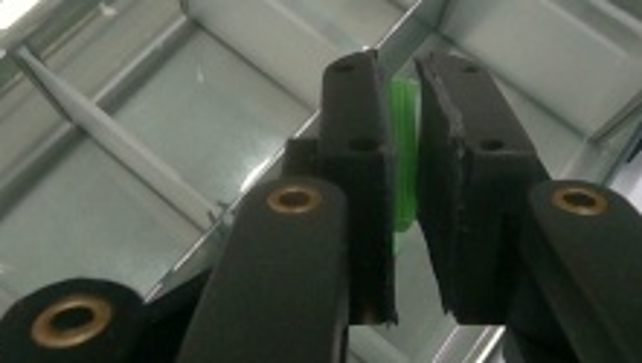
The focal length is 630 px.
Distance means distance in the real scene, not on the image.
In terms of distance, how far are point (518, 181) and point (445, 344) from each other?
0.100 metres

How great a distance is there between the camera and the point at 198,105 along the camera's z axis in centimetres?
19.0

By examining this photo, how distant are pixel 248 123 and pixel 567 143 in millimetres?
99

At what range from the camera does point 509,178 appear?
8.2 centimetres

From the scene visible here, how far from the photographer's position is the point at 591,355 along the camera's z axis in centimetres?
6.1

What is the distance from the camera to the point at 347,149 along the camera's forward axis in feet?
0.277

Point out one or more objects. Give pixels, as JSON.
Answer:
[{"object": "clear grey compartment box", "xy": [187, 59]}]

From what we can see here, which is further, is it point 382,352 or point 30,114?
point 30,114

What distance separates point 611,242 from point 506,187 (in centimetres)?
1.7

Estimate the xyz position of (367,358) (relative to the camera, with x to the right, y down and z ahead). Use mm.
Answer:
(12, 45, 161)

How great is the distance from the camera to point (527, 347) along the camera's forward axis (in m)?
0.083

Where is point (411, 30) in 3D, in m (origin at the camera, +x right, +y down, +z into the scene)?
(0.025, -0.041, 0.170)

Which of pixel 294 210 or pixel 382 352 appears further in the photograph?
pixel 382 352

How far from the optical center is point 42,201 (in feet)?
0.588

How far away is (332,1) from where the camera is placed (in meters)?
0.205

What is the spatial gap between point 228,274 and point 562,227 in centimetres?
3.8

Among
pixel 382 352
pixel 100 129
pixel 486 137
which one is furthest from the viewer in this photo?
pixel 100 129

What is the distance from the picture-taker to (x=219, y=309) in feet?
0.205
